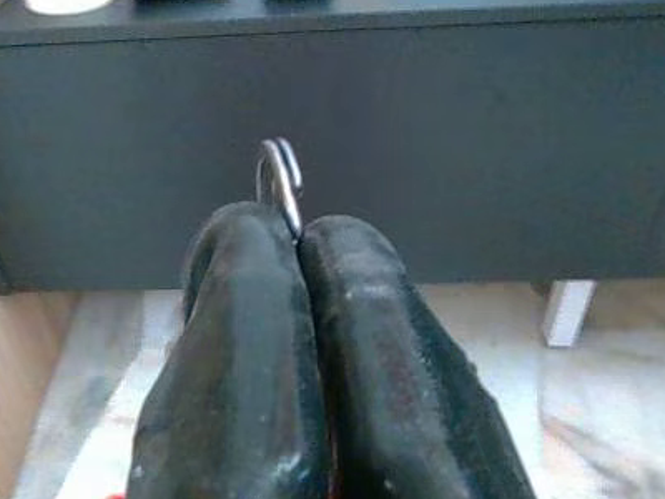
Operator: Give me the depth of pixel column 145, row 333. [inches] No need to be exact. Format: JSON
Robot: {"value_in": 41}
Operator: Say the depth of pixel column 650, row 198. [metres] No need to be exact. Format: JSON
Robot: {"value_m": 0.76}
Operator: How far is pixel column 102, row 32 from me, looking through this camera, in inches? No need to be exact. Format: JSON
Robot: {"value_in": 23}
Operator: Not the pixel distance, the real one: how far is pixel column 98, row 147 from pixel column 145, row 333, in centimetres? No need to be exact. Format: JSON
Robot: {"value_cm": 44}
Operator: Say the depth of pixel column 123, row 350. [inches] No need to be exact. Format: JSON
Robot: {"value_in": 40}
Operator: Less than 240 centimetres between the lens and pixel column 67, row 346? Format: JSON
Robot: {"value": true}
